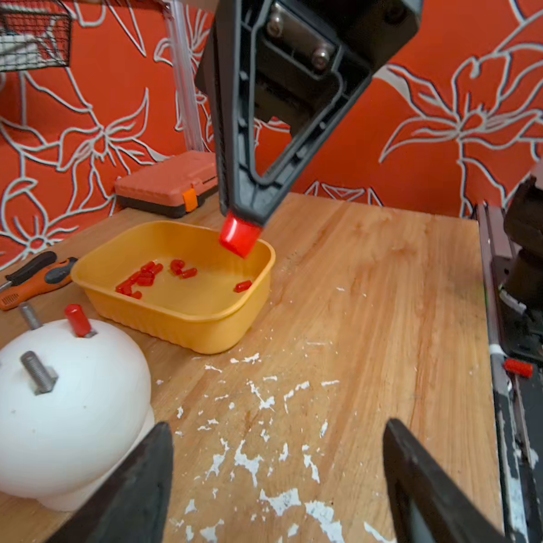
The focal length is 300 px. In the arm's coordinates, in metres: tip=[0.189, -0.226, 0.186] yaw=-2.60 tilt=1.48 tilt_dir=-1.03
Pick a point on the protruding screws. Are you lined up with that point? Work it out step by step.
Protruding screws: pixel (34, 369)
Going straight down, the gripper lands: below the picture
Gap right in the picture ≈ -0.149 m
Gap up in the picture ≈ 0.071 m
Picture right, in the arm's axes = (cos(yaw), sin(yaw)) = (cos(-2.60), sin(-2.60)) = (-0.857, -0.516)
Picture up, in the arm's axes = (-sin(yaw), cos(yaw)) = (0.516, -0.857)
Move = gap right × picture right + gap up × picture up = -0.149 × (-0.857, -0.516) + 0.071 × (0.516, -0.857) = (0.164, 0.016) m
Target = tip + move = (0.189, -0.226) + (0.164, 0.016) = (0.353, -0.210) m
Length of the move = √(0.164² + 0.016²) = 0.165 m
Lined up (within 0.02 m)? 0.165 ≥ 0.02, so no
